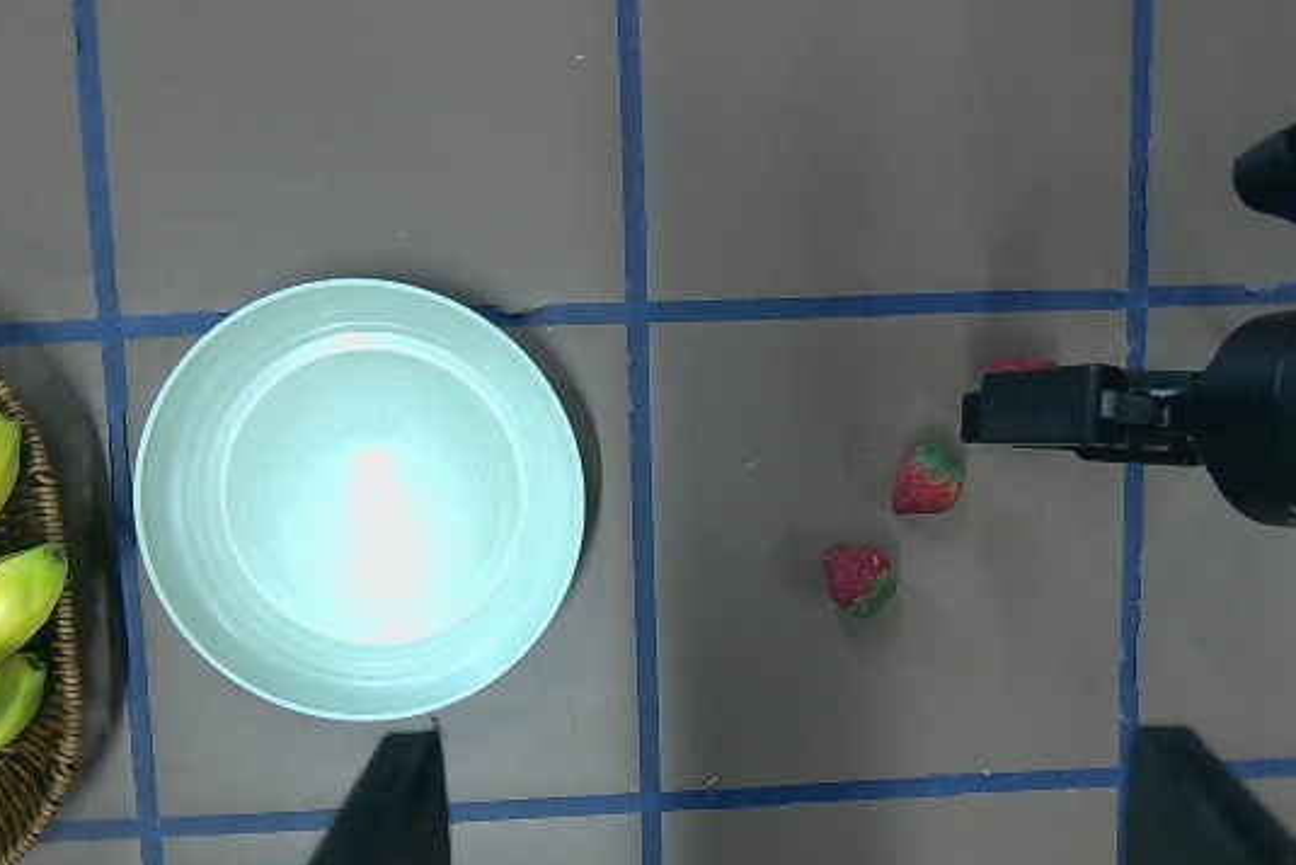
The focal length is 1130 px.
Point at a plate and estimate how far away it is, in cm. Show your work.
Position in the image: (362, 495)
Edges: (134, 499), (582, 499)
Size in pixels = 582 - 134 = 448 px
Real size: about 19.4 cm
Depth = focal length * real size / size in pixels = 1130 * 19.4 / 448 = 48.9 cm
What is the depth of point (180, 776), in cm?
53.4
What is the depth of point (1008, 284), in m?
0.534
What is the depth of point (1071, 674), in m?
0.557
